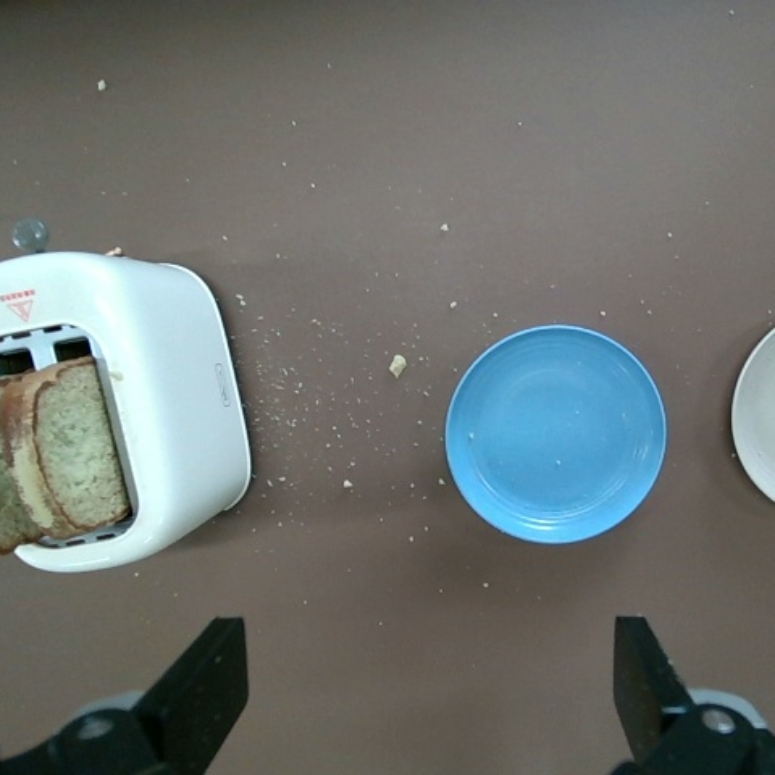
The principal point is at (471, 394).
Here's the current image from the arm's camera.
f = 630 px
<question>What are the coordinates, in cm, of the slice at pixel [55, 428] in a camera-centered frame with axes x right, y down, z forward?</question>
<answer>-25.1, 2.1, 37.4</answer>
